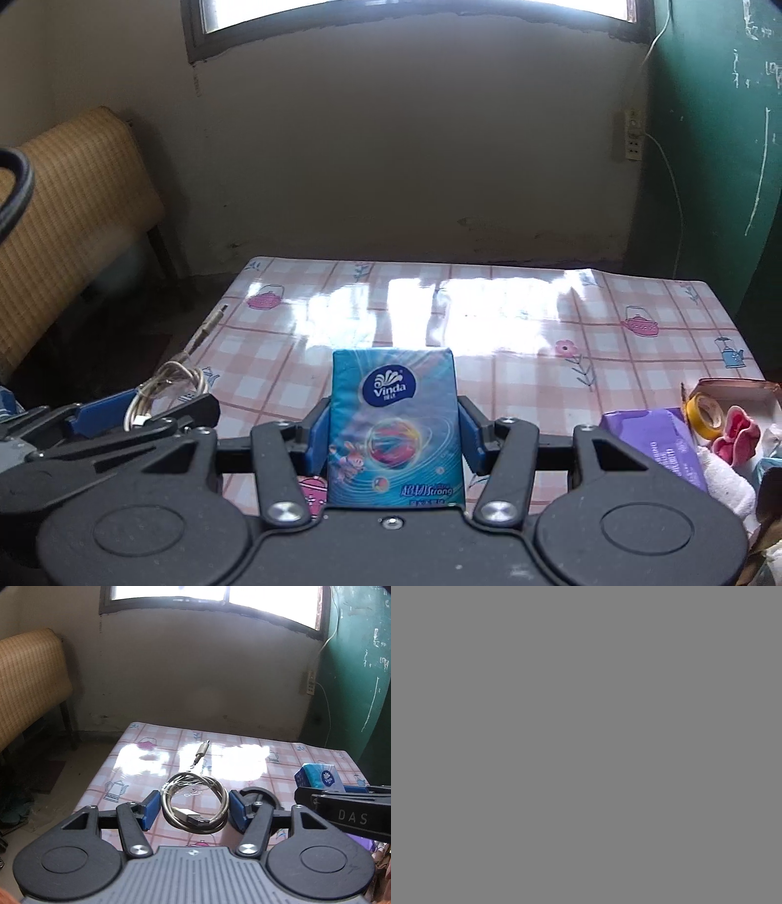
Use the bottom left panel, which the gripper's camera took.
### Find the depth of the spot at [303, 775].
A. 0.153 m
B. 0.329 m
A

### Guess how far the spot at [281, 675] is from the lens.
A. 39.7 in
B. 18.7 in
A

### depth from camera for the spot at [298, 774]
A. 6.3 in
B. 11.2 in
A

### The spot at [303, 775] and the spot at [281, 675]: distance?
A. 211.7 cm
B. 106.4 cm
B

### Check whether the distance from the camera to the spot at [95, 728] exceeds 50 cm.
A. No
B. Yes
B

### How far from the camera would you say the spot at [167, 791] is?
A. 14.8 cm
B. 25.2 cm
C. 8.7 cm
A

